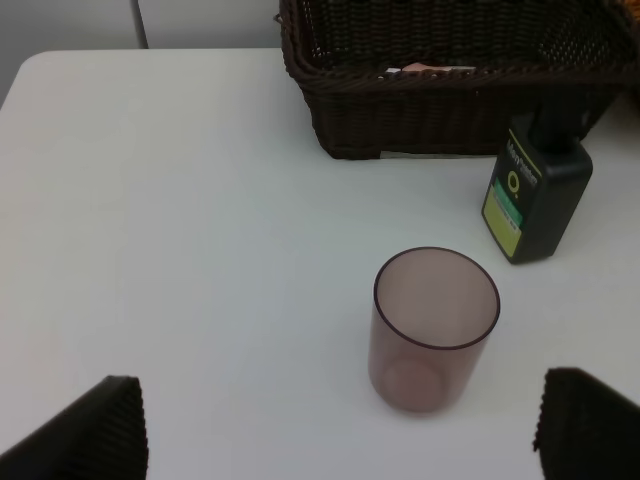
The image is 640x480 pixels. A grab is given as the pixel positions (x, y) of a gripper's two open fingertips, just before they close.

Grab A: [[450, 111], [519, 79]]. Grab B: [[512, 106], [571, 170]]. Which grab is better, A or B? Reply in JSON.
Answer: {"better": "B", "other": "misses"}

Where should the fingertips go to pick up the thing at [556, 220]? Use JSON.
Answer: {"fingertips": [[495, 115], [615, 151]]}

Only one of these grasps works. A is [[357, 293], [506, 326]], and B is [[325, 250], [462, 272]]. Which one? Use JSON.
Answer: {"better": "A", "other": "slips"}

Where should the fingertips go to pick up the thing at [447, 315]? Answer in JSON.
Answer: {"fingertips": [[354, 298], [508, 345]]}

